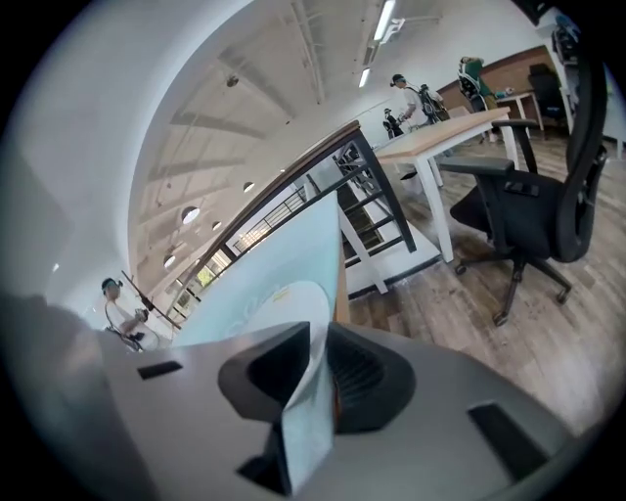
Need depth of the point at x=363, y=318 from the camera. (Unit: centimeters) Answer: around 91.4 centimeters
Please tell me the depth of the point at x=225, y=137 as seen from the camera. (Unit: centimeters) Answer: around 338.1 centimeters
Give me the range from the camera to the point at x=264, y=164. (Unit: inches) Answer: around 214.0 inches
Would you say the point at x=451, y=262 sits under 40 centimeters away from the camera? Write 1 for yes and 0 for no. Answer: 0
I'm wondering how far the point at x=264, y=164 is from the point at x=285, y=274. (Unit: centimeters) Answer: around 669.2 centimeters
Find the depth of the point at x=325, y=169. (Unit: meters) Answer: around 5.924 meters
